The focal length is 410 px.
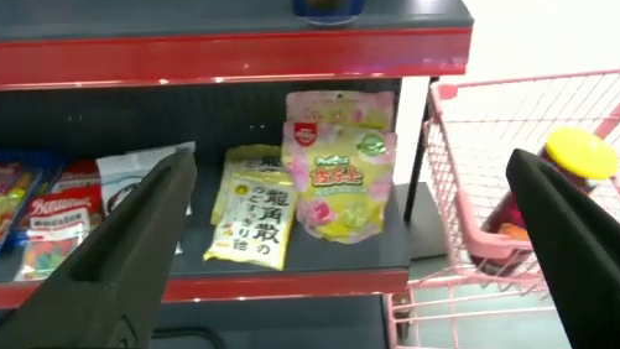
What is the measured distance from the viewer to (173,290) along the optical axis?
664 mm

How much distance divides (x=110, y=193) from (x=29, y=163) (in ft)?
0.736

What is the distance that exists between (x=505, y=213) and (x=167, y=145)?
25.62 inches

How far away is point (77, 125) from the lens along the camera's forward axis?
2.615ft

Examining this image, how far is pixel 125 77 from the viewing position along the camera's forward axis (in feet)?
1.154

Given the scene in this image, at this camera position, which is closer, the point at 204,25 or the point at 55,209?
the point at 204,25

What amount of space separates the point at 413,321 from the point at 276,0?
87.1 cm

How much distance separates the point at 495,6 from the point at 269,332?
2356 mm

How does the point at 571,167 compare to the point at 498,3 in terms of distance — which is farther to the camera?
the point at 498,3

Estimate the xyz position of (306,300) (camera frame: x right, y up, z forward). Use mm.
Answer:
(-12, -325, 1032)

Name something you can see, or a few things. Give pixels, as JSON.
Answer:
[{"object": "pink cart", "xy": [543, 79]}]

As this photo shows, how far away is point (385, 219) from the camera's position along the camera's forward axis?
2.347 ft

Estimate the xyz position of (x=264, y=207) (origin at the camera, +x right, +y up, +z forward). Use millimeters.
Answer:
(-83, -58, 712)

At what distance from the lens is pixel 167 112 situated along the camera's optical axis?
0.779m

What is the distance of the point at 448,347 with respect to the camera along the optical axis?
1063mm

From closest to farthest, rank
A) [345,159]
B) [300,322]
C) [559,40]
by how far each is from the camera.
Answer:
1. [345,159]
2. [300,322]
3. [559,40]

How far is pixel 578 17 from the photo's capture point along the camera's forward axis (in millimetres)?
2311

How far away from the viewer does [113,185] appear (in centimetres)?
72.8
